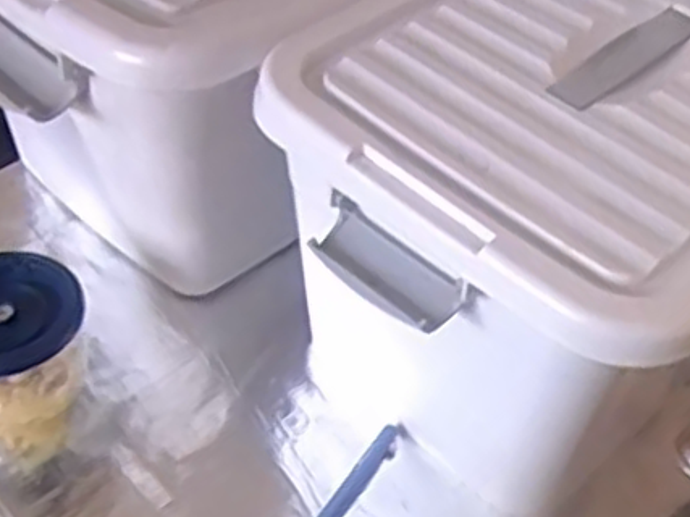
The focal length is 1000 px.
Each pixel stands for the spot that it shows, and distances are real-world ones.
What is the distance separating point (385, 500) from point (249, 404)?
11.5 cm

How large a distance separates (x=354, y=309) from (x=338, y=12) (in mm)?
199

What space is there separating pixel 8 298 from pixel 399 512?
0.29 m

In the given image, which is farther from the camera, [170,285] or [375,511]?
[170,285]

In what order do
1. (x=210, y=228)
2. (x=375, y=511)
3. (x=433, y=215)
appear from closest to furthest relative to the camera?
(x=433, y=215)
(x=375, y=511)
(x=210, y=228)

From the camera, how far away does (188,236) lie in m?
0.70

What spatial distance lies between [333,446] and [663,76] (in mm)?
310

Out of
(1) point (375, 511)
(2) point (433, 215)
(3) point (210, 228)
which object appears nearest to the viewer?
(2) point (433, 215)

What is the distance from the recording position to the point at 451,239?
48.1 centimetres

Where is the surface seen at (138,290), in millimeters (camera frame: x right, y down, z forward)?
(-156, 24, 751)

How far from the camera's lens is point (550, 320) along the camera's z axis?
45.7 centimetres

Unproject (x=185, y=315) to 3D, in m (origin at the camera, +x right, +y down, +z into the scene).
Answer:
(-0.118, 0.042, 0.738)

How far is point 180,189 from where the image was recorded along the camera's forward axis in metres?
0.67

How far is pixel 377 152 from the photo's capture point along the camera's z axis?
1.661ft

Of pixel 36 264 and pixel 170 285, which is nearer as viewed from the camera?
pixel 36 264

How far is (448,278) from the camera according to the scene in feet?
1.64

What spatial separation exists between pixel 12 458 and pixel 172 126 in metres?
0.25

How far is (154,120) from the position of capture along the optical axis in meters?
0.60

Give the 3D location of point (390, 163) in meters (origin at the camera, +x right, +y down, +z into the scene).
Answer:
(0.023, -0.048, 0.502)

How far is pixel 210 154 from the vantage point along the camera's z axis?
629 mm

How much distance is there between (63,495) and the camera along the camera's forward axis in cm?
62.5

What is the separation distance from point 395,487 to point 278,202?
206mm
